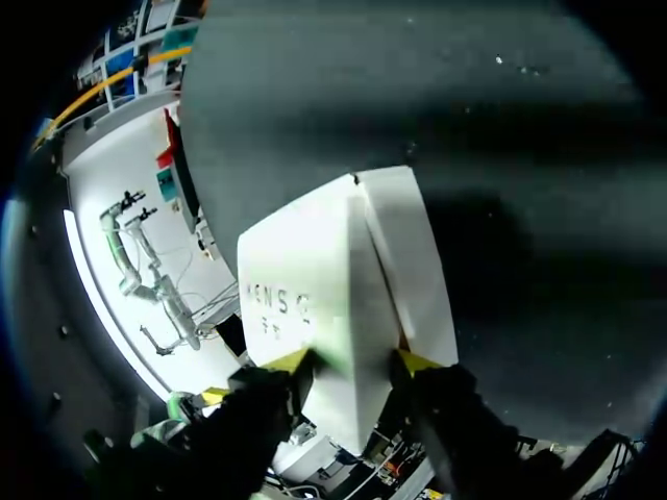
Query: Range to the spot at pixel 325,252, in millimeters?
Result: approx. 101mm
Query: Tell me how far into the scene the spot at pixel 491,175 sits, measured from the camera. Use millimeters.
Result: approx. 73mm
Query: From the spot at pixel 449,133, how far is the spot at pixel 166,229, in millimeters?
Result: approx. 3202mm
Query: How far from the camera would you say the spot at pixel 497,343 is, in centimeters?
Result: approx. 10.8cm
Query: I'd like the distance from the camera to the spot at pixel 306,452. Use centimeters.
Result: approx. 298.9cm
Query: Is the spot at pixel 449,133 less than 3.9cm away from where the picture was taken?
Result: no
